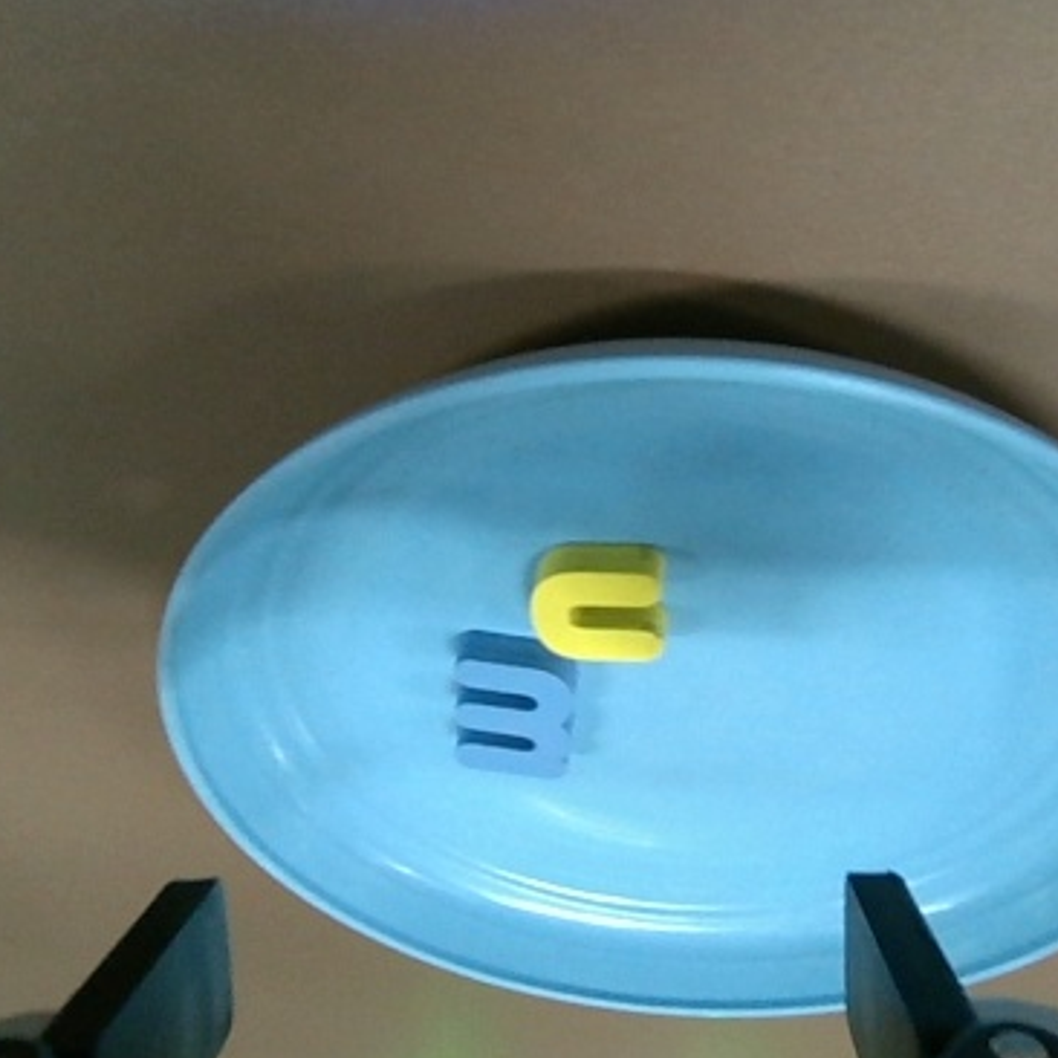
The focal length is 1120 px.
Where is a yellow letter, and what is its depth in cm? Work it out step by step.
Location: (599, 596)
Edges: (530, 604), (660, 604)
Size in pixels = 660 − 530 = 130 px
Real size ≈ 2.3 cm
Depth = focal length × real size ÷ size in pixels = 1120 × 2.3 ÷ 130 = 19.8 cm
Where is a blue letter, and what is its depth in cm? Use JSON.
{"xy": [521, 703], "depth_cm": 22.4}
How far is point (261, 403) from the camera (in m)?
0.189
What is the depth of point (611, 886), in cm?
26.5
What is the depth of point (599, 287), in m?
0.169
